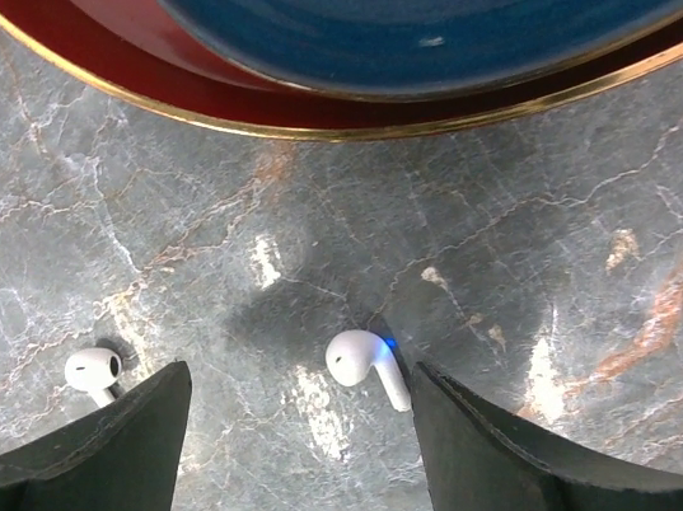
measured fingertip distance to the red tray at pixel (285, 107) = 7.5 cm
